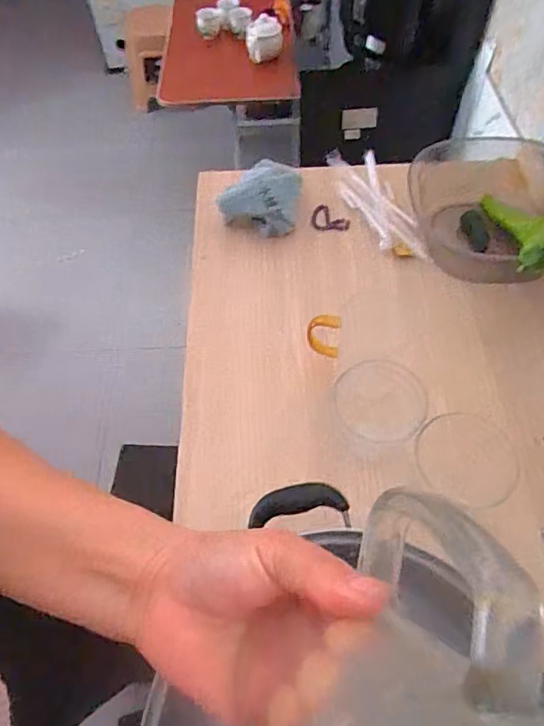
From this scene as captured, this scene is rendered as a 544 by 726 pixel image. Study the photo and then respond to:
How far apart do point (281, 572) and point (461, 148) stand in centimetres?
73.0

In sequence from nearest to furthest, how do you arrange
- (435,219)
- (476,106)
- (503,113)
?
(435,219)
(503,113)
(476,106)

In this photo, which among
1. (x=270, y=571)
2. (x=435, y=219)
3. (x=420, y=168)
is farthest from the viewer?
(x=420, y=168)

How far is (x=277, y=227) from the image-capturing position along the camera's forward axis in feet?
2.239

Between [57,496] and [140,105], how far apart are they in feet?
7.785

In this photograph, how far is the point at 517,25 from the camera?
2.748 ft

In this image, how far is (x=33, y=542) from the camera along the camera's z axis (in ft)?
0.778

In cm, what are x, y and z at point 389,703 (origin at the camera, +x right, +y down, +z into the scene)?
(3.4, 9.8, 15.3)

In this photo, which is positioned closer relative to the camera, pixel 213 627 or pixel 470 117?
pixel 213 627

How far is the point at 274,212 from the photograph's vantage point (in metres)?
0.674

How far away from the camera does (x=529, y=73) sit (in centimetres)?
79.5

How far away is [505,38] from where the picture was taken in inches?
34.33

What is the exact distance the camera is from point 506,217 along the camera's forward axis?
65.4 cm

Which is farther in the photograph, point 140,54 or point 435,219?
point 140,54

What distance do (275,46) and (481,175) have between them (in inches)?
45.81

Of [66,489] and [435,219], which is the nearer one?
[66,489]

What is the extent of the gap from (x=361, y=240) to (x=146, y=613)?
0.556 meters

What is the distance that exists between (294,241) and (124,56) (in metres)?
2.000

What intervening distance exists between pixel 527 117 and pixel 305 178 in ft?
1.178

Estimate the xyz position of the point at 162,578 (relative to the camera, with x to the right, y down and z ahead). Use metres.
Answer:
(-0.046, 0.090, 0.222)

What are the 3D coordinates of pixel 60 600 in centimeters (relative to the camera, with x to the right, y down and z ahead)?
(-9.4, 10.5, 23.5)

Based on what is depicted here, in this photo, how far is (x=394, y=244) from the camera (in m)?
0.673

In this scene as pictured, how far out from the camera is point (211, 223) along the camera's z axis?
67.7 cm
